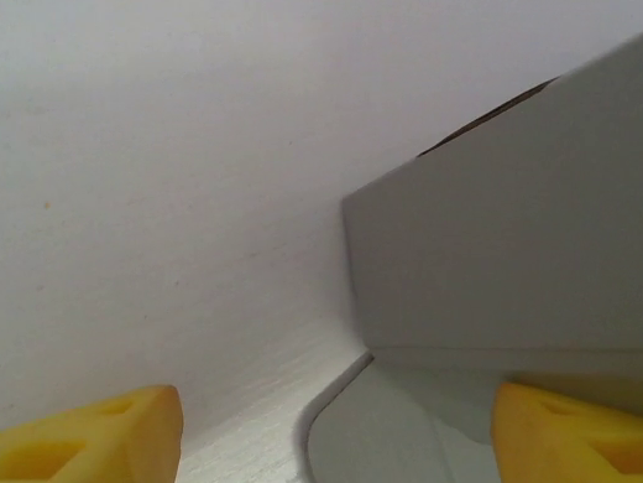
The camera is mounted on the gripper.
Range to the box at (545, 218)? 7.6 centimetres
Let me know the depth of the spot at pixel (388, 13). 15.0 centimetres
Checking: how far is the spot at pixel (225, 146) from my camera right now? 12.1 centimetres
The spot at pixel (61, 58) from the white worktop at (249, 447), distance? 9.9 centimetres
